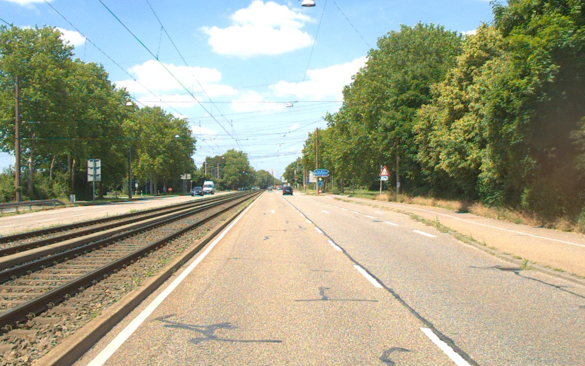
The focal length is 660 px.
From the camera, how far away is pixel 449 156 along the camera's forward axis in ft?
118

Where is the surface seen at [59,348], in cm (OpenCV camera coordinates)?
(-220, 149, 617)

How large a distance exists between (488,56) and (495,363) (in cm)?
3401

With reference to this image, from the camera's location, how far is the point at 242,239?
793 inches

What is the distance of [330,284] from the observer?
11.1 meters

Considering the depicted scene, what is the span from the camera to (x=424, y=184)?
5753cm

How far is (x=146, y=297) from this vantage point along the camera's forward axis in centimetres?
902

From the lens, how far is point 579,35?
1967cm

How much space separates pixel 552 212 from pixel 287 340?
19.2 metres

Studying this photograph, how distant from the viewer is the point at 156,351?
6.47 meters

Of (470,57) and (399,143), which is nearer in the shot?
(470,57)

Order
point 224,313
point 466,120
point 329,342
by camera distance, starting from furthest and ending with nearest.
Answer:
point 466,120, point 224,313, point 329,342

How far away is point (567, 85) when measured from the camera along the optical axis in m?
26.5

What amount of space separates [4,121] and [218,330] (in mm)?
60255

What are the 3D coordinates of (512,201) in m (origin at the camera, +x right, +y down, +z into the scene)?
(10.33, 0.81, 30.71)

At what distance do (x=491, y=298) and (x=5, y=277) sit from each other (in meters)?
8.34

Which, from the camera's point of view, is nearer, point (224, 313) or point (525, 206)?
point (224, 313)

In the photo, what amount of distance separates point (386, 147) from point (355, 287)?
51.1 metres

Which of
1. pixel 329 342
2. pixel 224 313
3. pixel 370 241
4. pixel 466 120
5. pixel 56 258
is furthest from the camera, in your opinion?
pixel 466 120

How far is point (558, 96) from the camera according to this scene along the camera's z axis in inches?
889

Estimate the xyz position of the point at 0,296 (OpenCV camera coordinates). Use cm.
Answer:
(-437, 162, 977)

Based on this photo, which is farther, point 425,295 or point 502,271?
point 502,271

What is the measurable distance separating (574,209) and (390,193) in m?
48.1
